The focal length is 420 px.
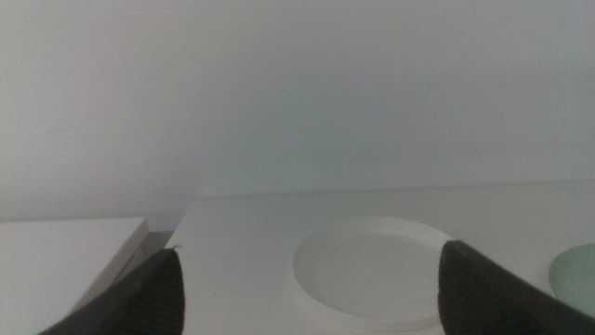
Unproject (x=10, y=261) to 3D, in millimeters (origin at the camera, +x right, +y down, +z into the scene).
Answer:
(-361, 113, 522)

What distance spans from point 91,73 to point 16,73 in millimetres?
107

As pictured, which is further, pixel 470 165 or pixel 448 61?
pixel 470 165

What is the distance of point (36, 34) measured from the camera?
0.571 metres

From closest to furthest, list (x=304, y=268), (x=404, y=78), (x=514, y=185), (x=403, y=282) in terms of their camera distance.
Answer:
1. (x=403, y=282)
2. (x=304, y=268)
3. (x=404, y=78)
4. (x=514, y=185)

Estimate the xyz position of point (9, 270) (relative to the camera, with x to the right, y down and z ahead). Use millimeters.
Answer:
(-348, 120, 501)

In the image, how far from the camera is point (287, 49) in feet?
1.887

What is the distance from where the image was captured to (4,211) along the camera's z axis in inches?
26.69

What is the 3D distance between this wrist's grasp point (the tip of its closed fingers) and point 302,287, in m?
0.319

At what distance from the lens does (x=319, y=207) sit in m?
0.609

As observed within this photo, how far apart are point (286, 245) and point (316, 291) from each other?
0.101 meters

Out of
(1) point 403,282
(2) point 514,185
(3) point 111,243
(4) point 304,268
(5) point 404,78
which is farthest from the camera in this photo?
(2) point 514,185

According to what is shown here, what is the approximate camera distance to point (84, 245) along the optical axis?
0.549 m

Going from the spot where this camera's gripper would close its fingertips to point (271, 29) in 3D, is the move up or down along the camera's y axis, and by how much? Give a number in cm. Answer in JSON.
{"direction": "up", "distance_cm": 21.7}

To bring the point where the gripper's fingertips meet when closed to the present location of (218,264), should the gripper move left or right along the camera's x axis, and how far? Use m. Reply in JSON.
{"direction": "left", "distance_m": 0.100}

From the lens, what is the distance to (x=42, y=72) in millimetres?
591

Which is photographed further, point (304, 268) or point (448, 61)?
point (448, 61)

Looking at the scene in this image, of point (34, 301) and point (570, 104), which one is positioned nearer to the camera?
point (34, 301)

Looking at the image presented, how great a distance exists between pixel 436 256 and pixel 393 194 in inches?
6.88

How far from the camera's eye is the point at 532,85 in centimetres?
58.8

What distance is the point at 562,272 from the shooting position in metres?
0.427

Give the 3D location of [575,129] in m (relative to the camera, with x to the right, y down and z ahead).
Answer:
(0.395, -0.058, 0.612)

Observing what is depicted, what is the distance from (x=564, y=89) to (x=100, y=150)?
676mm

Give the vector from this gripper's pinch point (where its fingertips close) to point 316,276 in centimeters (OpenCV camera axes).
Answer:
(1.2, 8.6, 33.2)

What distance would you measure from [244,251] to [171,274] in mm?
410

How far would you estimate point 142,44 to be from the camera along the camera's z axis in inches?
22.66

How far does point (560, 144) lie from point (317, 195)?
364 millimetres
